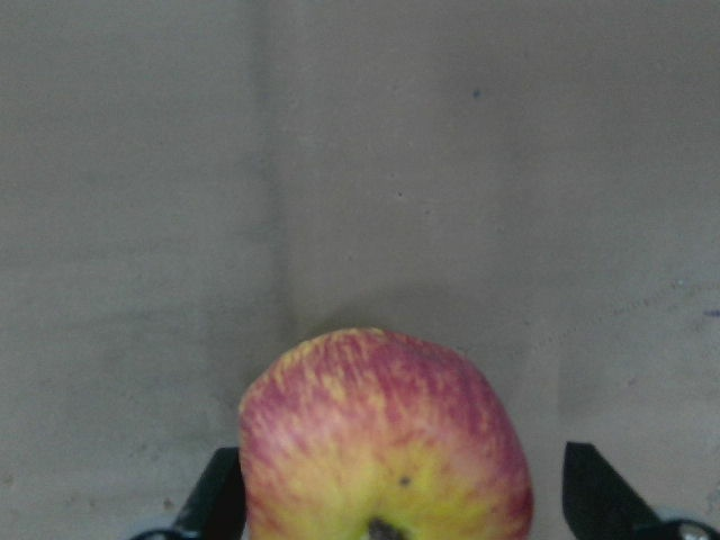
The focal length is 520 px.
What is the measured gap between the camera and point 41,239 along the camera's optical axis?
0.148 m

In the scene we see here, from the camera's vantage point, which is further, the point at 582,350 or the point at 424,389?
the point at 582,350

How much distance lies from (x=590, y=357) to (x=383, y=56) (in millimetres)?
110

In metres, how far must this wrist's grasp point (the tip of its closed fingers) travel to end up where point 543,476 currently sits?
0.045

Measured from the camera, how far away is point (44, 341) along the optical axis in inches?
5.90

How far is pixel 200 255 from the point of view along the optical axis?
0.151 m

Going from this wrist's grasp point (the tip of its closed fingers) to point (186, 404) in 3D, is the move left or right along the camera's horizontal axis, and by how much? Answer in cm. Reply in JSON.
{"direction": "left", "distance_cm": 6.4}

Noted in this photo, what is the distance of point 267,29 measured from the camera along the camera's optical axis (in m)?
0.147

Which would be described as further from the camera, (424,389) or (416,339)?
(416,339)

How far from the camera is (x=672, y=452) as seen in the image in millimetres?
165

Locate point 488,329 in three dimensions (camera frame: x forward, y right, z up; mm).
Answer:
(158, 39, -17)

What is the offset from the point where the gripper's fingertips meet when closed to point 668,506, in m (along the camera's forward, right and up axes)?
(0.006, 0.086, -0.018)

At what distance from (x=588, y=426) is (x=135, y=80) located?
0.170 m

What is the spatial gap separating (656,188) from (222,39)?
13.5cm

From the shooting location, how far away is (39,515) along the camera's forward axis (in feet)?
0.504

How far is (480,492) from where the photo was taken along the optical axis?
9.9 cm

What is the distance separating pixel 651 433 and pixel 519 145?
0.100m

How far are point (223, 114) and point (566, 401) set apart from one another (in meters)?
0.134

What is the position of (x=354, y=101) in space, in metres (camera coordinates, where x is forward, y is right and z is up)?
(0.150, -0.002, 0.049)

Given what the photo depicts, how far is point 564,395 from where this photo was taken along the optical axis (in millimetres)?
161

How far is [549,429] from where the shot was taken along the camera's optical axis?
0.531 feet

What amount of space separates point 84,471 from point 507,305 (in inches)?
5.32

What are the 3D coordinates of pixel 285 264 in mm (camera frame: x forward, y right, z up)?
(152, -22, 2)

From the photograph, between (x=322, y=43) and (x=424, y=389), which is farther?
(x=322, y=43)
